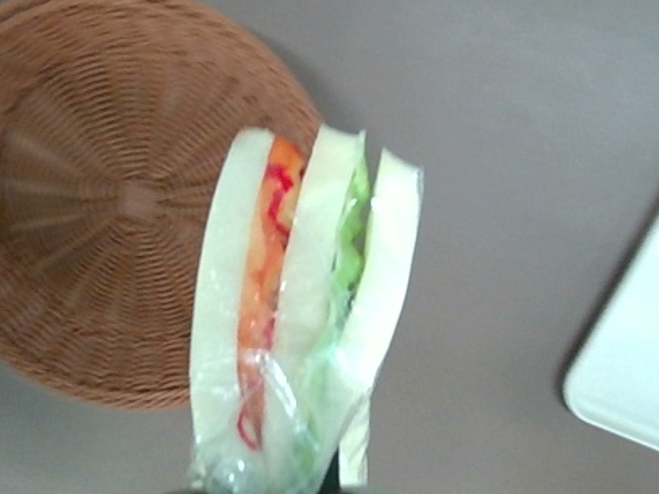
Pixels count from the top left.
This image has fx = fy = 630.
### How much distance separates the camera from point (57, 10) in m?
~0.394 metres

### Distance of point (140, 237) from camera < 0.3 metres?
No

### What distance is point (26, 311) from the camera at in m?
~0.483 metres

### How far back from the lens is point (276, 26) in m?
~0.436 metres

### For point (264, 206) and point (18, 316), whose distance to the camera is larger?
Point (18, 316)

